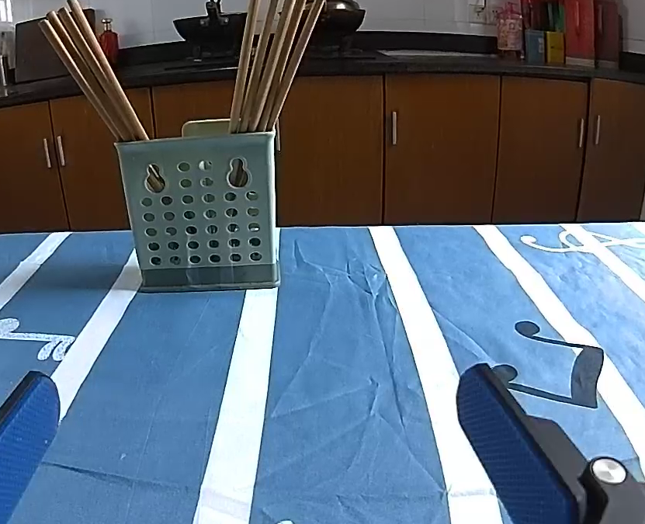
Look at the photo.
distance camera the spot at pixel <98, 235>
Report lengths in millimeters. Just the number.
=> 545
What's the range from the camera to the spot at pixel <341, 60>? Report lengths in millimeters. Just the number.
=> 1485
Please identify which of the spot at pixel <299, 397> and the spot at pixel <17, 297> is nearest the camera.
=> spot at pixel <299, 397>
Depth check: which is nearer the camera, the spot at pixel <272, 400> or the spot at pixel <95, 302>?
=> spot at pixel <272, 400>
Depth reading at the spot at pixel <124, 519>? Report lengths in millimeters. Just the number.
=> 210
